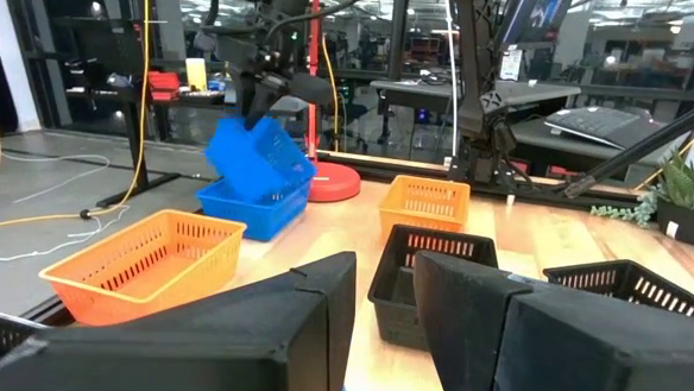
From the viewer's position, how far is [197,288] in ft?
1.211

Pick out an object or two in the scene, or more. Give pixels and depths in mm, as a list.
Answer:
- blue basket (259, 156): 534 mm

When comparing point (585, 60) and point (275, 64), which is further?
point (585, 60)

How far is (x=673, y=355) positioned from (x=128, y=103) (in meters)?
2.401

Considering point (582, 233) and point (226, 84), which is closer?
point (582, 233)

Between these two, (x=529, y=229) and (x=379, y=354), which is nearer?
(x=379, y=354)

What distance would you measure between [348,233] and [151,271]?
0.250 metres

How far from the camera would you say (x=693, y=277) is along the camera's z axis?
459mm

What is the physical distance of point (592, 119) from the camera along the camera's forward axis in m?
0.893

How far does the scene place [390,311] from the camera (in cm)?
32.7

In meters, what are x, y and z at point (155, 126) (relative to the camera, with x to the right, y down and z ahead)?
(-1.727, -0.619, 3.482)

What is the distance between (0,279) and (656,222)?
2189 mm

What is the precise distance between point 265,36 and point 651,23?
3097mm

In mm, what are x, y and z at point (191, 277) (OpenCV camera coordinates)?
(-142, 75, 351)

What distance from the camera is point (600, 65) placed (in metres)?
2.635

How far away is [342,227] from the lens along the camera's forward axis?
0.555 m

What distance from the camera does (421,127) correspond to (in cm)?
301.8

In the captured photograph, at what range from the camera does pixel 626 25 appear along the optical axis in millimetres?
2540
